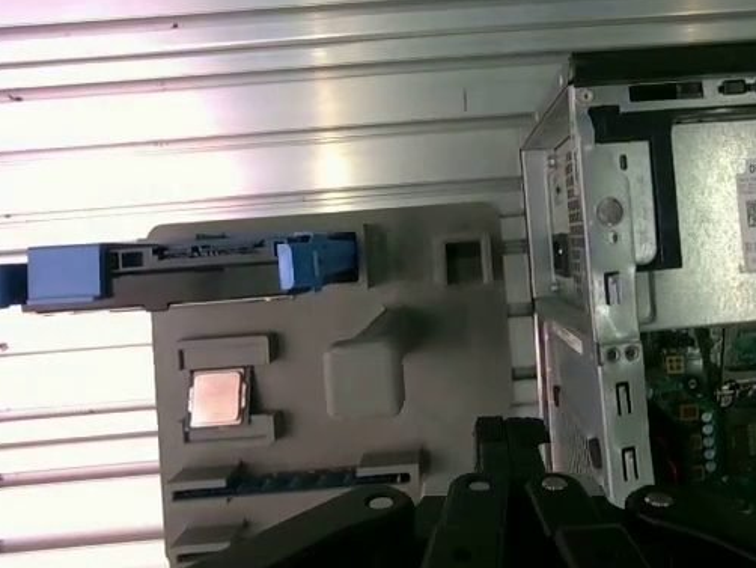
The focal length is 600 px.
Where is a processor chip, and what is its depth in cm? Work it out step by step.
Pixel: (219, 392)
Endpoints: (188, 399), (246, 396)
Size in pixels = √((246 − 188)² + (399 − 396)²) = 58 px
True size ≈ 3.5 cm
Distance = focal length × true size ÷ size in pixels = 600 × 3.5 ÷ 58 = 36.2 cm
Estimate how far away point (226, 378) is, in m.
0.36
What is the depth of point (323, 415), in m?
0.36
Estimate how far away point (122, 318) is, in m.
0.37
